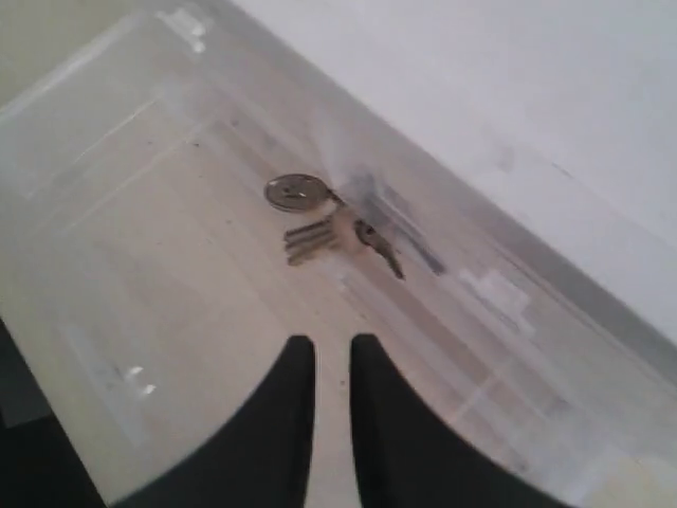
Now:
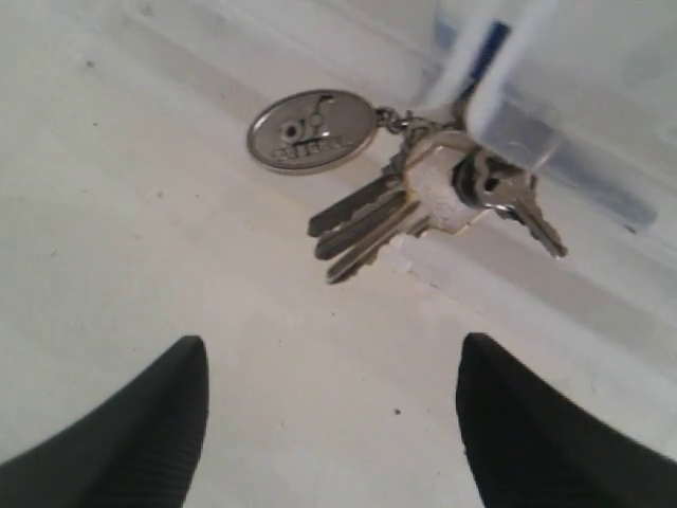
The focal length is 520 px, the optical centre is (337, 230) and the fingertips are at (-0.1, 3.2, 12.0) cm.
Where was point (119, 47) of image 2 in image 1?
[215, 139]
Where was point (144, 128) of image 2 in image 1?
[222, 183]
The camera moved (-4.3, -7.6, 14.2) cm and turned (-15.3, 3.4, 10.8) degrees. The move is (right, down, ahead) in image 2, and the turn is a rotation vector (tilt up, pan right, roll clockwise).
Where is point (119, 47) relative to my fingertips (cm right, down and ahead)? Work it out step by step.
Same point in image 1: (215, 139)
Lens distortion: small
Corrected for the turn = (215, 139) rotated by (15.3, -3.4, -10.8) degrees = (140, 14)
Parallax in y = 14 - 47 = -33 px
Pixels from centre = 14 - 230 = -216 px
Depth = (focal length × move down - pixels from centre × move ahead) / parallax = (520 × (-7.6) - (-216) × 14.2) / (-33) = (-3952 - (-3067.2)) / (-33) = -884.8 / (-33) = 26.8 cm
Right of the camera = (x - centre x) × depth / focal length = (119 - 337) × 26.8 / 520 = -11.2 cm
Down from the camera = (y - centre y) × depth / focal length = (47 - 230) × 26.8 / 520 = -9.4 cm
From the fingertips = (right, down, depth) - fingertips = (-11.2, -9.4, 26.8) - (-0.1, 3.2, 12.0) = (-11.1, -12.6, 14.8) cm
Between the fingers? no
